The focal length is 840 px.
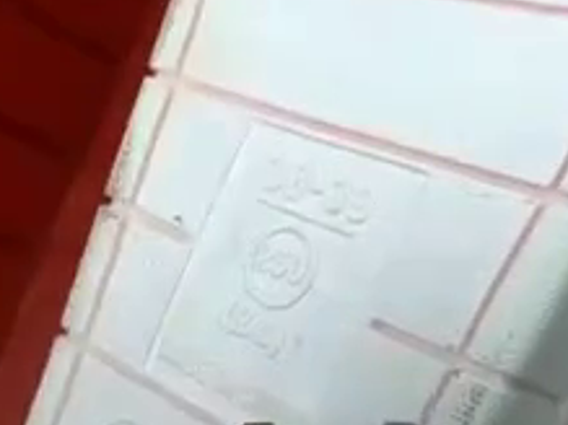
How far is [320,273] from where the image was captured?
151 mm

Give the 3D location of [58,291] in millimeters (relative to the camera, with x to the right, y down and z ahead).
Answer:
(-69, 24, 253)

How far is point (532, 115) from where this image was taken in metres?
0.137

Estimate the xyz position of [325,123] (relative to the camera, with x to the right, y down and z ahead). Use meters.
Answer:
(0.008, -0.016, 0.159)

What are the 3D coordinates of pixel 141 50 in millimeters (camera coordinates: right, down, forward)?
(-45, -50, 267)

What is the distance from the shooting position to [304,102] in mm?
162

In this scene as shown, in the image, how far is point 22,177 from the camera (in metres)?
0.248

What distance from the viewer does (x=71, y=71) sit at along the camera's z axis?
254 mm

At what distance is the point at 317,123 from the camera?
16.0 centimetres

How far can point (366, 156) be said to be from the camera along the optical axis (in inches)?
5.98

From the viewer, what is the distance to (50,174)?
256 mm

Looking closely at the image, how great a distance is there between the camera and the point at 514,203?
0.442 ft

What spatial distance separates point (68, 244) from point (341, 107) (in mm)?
129
